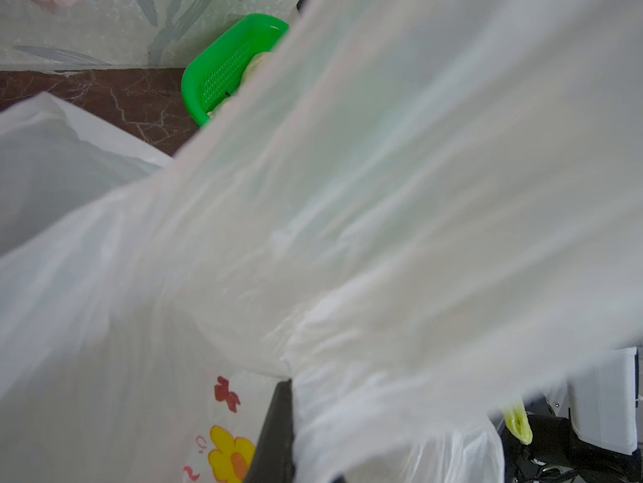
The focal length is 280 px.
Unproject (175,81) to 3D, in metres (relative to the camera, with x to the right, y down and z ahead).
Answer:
(-0.230, -0.234, 0.415)

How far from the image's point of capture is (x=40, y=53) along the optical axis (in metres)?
0.325

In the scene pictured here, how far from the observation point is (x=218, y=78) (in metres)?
0.370

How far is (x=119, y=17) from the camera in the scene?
350 millimetres

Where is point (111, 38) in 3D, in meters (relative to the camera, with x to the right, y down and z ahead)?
(-0.297, -0.268, 0.363)

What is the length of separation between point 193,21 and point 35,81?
0.747 ft

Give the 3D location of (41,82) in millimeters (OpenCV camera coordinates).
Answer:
(-349, -186, 314)

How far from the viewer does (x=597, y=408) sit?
1.304 feet

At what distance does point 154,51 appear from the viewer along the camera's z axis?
41.2 centimetres

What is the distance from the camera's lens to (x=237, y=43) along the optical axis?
0.381 m

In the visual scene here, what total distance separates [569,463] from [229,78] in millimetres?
732

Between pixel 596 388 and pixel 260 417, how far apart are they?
46.5 cm

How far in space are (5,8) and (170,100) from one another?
18.2 cm

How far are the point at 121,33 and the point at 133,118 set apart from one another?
0.122 m

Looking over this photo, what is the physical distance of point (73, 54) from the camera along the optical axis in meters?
0.348

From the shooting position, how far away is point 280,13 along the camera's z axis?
0.489m

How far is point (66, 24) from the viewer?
0.323 m
